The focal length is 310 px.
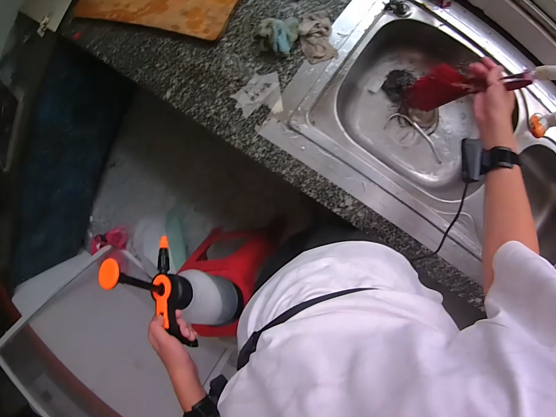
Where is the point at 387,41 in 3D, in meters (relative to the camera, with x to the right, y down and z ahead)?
(0.268, -0.450, 0.691)

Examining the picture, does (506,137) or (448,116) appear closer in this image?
(506,137)

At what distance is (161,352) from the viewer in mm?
434

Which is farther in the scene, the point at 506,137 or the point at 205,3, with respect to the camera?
the point at 205,3

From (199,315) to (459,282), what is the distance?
0.57m

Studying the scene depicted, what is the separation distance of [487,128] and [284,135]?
1.322ft

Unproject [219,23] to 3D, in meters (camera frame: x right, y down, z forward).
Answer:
(-0.153, -0.419, 0.607)

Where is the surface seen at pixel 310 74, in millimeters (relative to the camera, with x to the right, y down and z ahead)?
(60, -285, 609)

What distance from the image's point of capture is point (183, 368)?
423 mm

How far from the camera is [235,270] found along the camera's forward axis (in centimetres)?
112.7

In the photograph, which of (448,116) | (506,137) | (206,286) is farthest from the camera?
(448,116)

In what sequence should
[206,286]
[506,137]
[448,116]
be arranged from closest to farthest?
[506,137]
[206,286]
[448,116]

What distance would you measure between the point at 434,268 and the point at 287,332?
0.43m

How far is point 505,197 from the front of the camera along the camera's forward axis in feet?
1.16

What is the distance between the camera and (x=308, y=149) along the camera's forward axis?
639mm

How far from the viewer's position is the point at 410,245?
0.62m

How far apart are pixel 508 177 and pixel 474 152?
0.219ft

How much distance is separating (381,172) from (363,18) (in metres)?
0.34

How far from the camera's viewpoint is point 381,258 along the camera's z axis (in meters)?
0.47

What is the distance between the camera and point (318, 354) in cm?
30.0

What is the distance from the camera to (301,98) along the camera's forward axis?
2.046ft

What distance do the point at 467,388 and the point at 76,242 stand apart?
1973 millimetres
